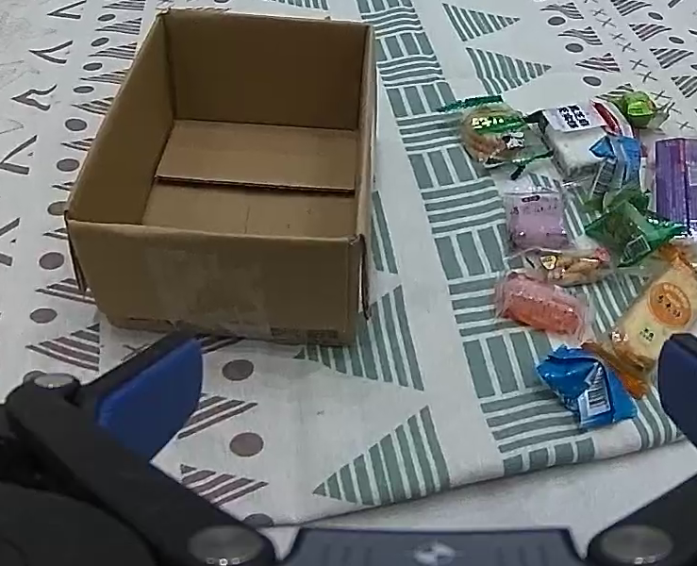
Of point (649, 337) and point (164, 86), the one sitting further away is point (164, 86).
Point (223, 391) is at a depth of thirty-nine centimetres.
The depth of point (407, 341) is forty-one centimetres.
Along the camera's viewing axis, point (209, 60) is forty-seven centimetres out.
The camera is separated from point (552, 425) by thirty-eight centimetres.
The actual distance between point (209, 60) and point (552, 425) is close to thirty-three centimetres.
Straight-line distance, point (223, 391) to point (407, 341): eleven centimetres.
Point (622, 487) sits thirty-six centimetres from the camera.
